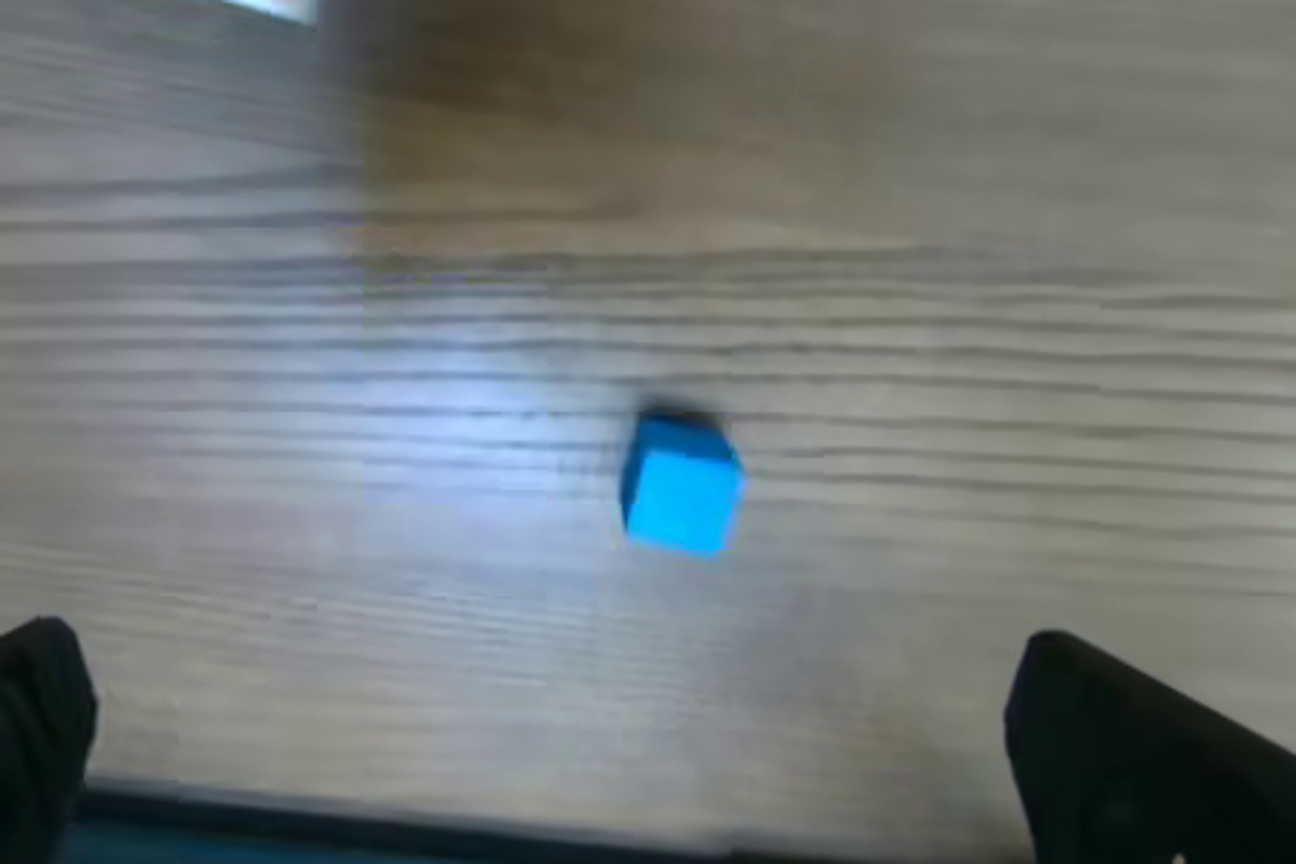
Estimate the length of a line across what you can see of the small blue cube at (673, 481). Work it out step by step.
Physical size ≈ 2.9 cm
Edges: (625, 467), (735, 501)
Apparent size = sqrt((735 - 625)^2 + (501 - 467)^2) = 115 px
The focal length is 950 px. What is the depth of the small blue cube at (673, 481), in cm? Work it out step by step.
Depth = focal length * physical size / apparent size = 950 * 2.9 / 115 = 24.0 cm
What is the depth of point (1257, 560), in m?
0.276
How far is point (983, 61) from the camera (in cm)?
23.6
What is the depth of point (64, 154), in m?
0.243
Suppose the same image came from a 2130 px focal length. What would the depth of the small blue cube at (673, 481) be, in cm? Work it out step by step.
Depth = focal length * physical size / apparent size = 2130 * 2.9 / 115 = 53.7 cm
